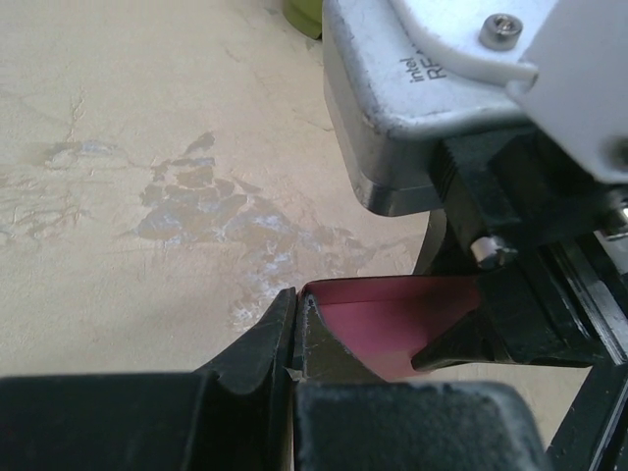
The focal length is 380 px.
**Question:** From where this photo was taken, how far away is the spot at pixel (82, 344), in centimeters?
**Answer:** about 19.5 centimeters

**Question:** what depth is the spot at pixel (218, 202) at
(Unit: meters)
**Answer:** about 0.279 meters

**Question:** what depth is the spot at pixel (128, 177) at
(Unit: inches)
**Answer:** about 10.4 inches

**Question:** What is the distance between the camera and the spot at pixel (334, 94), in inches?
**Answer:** about 3.0 inches

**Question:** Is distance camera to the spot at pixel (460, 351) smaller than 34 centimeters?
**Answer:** yes

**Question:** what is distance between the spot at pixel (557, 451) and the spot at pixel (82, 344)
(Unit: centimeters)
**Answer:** about 31.2 centimeters

